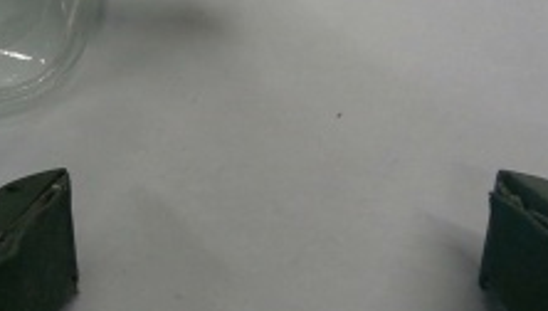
Find the depth of point x=262, y=230. Use a full sentence.
Point x=262, y=230 sits 0.109 m from the camera.
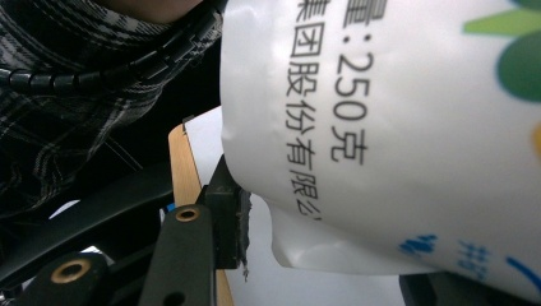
Find the depth of point x=267, y=284. Use a full sentence.
Point x=267, y=284 sits 0.182 m from the camera.
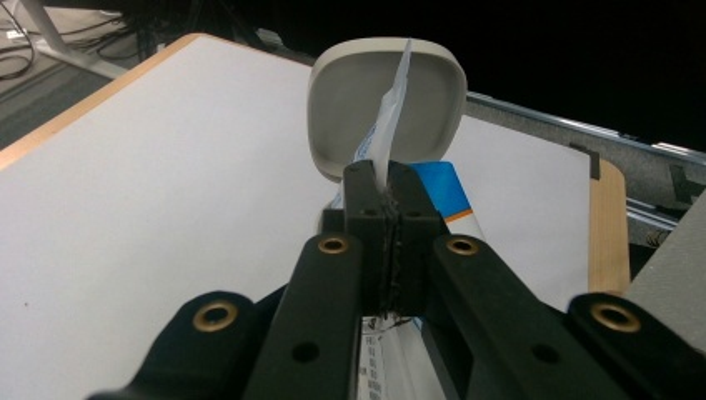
Find the depth of point x=77, y=150. Use a full sentence.
Point x=77, y=150 sits 0.343 m from the camera.
